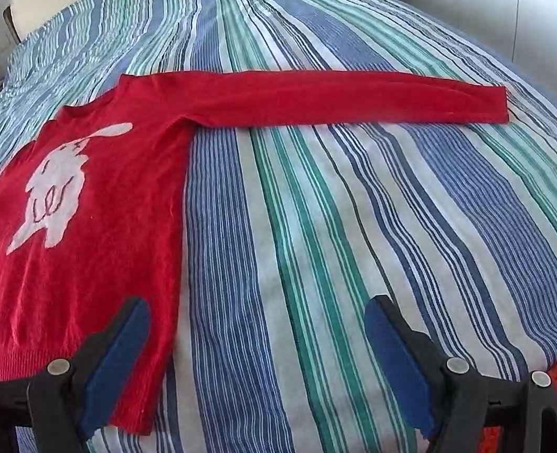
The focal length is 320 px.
- distance camera to the spot at [239, 230]: 22.9 centimetres
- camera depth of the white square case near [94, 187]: no white square case in view
- estimated 3D distance, the spot at [60, 105] to the spot at [69, 50]: 84.2 centimetres
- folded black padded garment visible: 0
- closer to viewer the red sweater near [84, 262] vs the spot at [274, 385]: the spot at [274, 385]
